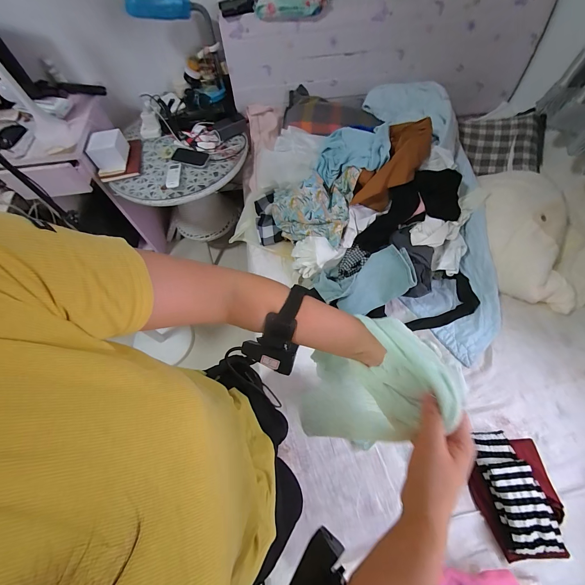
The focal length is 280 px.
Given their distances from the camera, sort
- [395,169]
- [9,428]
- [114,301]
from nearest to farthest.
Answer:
[9,428], [114,301], [395,169]

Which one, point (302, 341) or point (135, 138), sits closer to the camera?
point (302, 341)

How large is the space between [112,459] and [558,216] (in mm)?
1184

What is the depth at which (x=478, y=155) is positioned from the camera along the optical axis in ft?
3.677

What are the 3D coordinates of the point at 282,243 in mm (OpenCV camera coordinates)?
(-39, -192, 1085)

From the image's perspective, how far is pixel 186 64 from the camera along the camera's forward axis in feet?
3.784

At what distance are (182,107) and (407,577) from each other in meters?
1.521

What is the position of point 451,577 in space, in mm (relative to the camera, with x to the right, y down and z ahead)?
(332, 595, 577)

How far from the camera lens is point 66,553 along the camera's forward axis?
0.458 ft

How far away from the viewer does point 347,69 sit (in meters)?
1.098

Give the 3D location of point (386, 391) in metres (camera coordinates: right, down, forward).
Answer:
(0.106, 0.112, 0.312)

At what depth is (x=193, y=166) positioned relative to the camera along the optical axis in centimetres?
111.3

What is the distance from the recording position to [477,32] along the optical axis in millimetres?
1053

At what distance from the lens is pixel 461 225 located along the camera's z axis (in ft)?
3.050

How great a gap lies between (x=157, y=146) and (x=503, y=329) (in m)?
1.496

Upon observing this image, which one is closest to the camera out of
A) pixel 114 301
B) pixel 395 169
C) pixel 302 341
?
pixel 114 301

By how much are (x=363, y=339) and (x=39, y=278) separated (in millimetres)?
293

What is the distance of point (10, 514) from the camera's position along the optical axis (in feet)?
0.437

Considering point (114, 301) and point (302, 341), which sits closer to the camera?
point (114, 301)

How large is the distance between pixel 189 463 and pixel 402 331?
0.248 m

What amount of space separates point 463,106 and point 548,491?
1.433m

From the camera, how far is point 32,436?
0.150 metres

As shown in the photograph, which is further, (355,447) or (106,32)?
(106,32)
